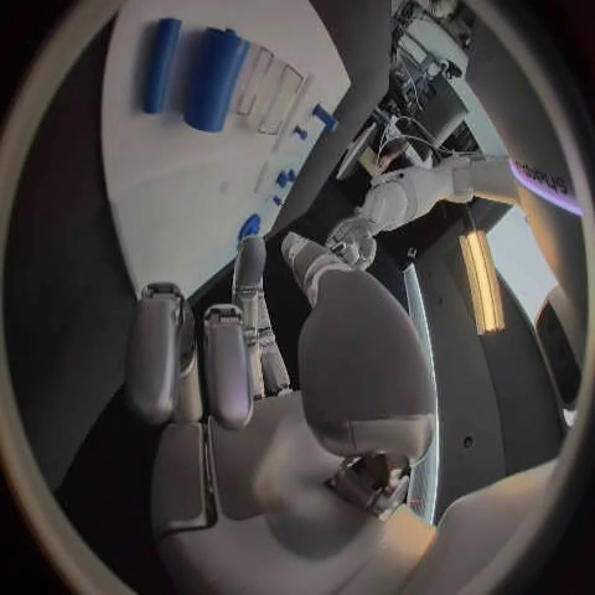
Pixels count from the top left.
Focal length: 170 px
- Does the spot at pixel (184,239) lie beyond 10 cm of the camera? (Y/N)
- Y
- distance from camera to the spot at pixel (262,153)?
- 20.8 cm
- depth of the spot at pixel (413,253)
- 220.4 cm
